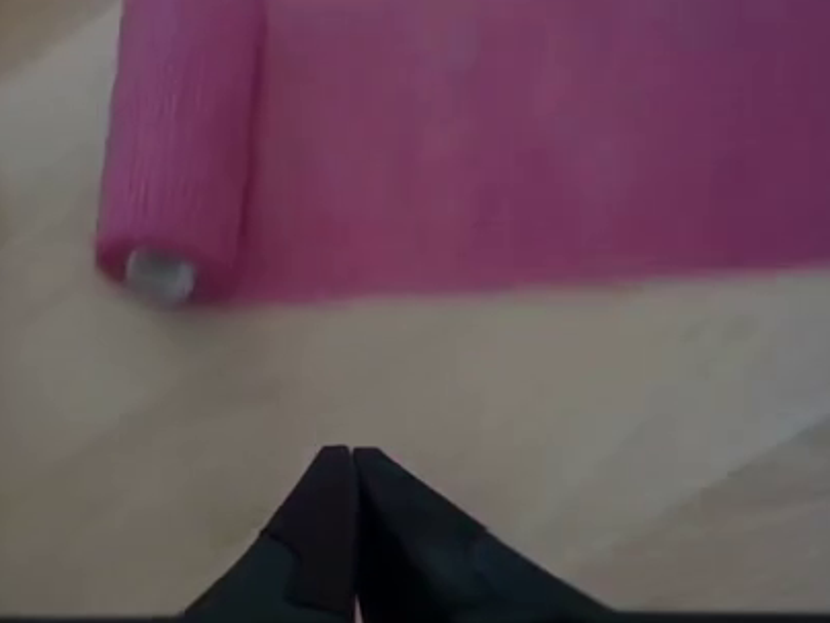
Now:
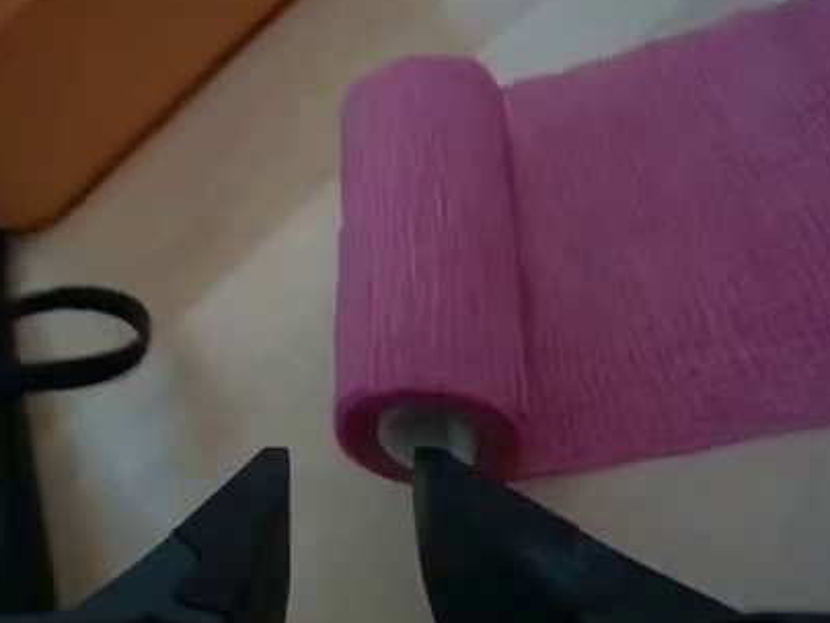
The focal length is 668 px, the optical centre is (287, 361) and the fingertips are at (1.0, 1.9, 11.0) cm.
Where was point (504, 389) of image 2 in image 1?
[218, 245]
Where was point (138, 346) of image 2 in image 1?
out of view
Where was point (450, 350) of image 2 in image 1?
[186, 213]
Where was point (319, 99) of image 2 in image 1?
out of view
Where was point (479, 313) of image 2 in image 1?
[214, 186]
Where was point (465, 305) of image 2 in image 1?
[205, 179]
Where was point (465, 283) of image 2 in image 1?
[207, 163]
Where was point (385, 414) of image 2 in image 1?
[135, 250]
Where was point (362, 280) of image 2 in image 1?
[129, 145]
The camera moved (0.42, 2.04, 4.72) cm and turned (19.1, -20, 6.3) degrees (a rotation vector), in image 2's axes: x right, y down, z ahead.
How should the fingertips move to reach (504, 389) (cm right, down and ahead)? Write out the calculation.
Match in image 1: (218, 245)
Lens distortion: small
With the camera's turn undone = (218, 245) rotated by (-19.1, 20, -6.3) degrees = (456, 467)
Shift in y = 467 - 389 = 78 px
Pixels from centre = 467 - 361 = 106 px
Depth = (focal length * move down - pixels from centre * move ahead) / shift = (668 * 2.04 - 106 * 4.72) / 78 = (1362.72 - 500.32) / 78 = 862.4 / 78 = 11.1 cm
Right of the camera = (x - centre x) * depth / focal length = (504 - 287) * 11.1 / 668 = 3.6 cm
Down from the camera = (y - centre y) * depth / focal length = (389 - 361) * 11.1 / 668 = 0.5 cm
From the fingertips = (right, down, depth) - fingertips = (3.6, 0.5, 11.1) - (1.0, 1.9, 11.0) = (2.6, -1.4, 0.1) cm
Between the fingers? maybe
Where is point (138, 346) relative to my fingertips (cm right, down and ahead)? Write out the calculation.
Match in image 1: out of view, so can't triangulate
Depth ~ 20.2 cm
Right of the camera = (x - centre x) * depth / focal length = (138 - 287) * 20.2 / 668 = -4.5 cm
Down from the camera = (y - centre y) * depth / focal length = (346 - 361) * 20.2 / 668 = -0.5 cm
From the fingertips = (right, down, depth) - fingertips = (-4.5, -0.5, 20.2) - (1.0, 1.9, 11.0) = (-5.5, -2.4, 9.2) cm
Between the fingers? no
